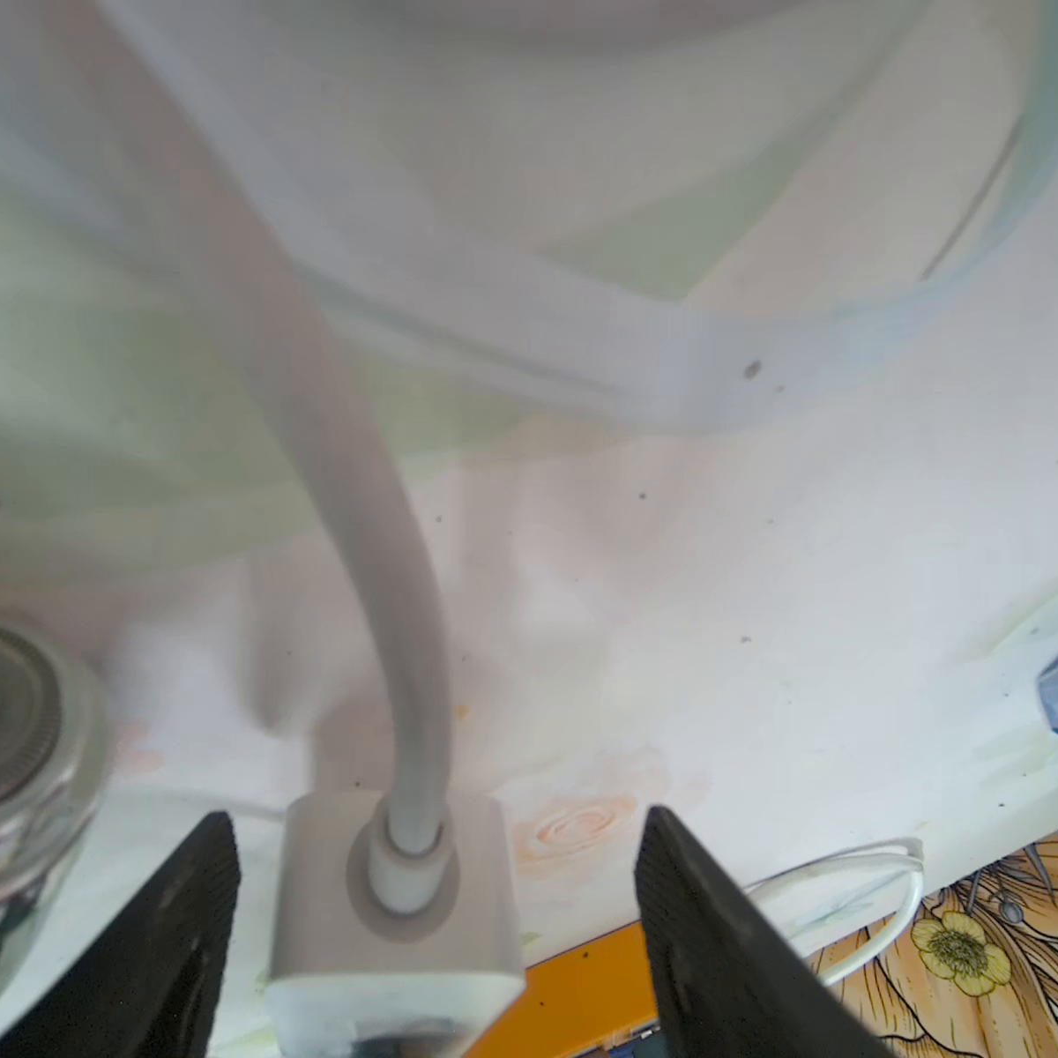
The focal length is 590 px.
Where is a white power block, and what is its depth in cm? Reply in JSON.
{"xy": [388, 979], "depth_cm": 8.5}
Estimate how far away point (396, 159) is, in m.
0.06
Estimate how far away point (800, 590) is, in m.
0.13
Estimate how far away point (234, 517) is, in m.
0.08
